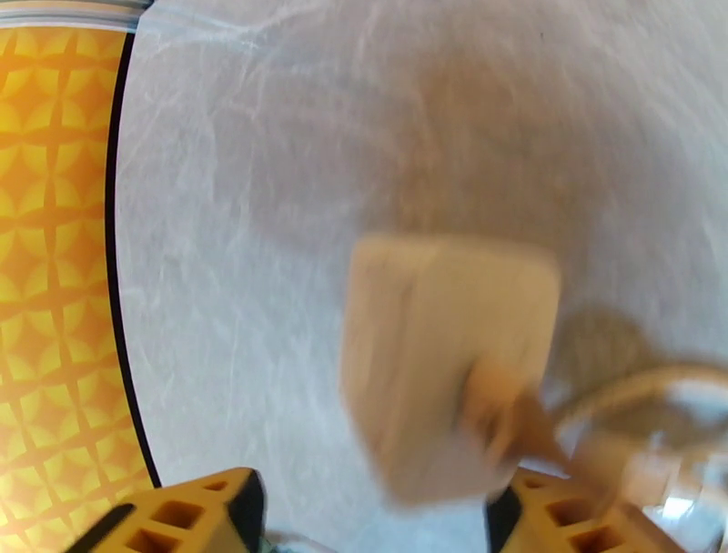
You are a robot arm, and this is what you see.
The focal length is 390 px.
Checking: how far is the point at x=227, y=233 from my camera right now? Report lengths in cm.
approx. 17.7 cm
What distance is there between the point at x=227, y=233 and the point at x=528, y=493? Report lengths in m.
approx. 0.166 m
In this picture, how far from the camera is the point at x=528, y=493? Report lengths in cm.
approx. 7.2 cm
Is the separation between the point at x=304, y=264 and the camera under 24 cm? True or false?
true
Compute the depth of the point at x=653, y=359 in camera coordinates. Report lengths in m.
approx. 0.089 m
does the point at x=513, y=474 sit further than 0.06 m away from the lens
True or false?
true
